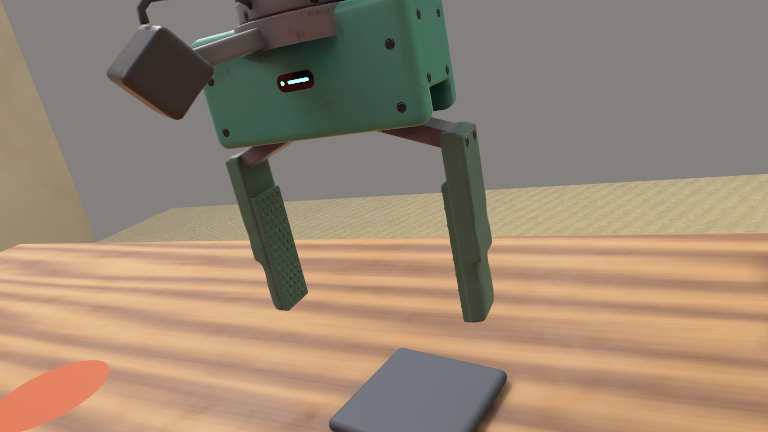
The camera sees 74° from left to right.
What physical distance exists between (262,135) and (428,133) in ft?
0.26

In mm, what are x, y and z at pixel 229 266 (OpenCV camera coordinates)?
(-206, 67, 677)

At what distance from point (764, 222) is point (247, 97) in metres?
2.59

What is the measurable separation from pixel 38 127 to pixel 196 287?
2933mm

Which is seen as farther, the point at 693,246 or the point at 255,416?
the point at 693,246

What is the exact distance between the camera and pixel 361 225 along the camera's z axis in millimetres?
3194

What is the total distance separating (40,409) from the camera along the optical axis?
43.4 cm

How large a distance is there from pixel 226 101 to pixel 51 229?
329.3cm

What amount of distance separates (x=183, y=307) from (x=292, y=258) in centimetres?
34.0

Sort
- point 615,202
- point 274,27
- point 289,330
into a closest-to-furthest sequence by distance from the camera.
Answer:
point 274,27
point 289,330
point 615,202

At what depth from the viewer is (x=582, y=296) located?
437 mm

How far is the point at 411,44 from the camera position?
0.19 m

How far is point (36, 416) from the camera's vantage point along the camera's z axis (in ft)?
1.39

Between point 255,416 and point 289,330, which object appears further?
point 289,330

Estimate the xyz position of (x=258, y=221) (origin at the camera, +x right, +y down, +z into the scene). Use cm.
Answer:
(-6.8, 0.3, 27.7)

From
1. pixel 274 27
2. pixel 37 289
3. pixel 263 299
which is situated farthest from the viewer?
pixel 37 289

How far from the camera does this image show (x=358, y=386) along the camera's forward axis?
379mm

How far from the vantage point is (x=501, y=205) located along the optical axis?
3042 mm

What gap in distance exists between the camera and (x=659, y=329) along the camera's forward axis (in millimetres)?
374

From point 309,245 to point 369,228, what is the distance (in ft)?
7.93

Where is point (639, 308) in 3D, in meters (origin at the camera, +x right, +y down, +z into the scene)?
(0.204, 0.074, 0.404)

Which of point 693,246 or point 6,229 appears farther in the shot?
point 6,229

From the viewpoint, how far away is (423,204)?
3.36m
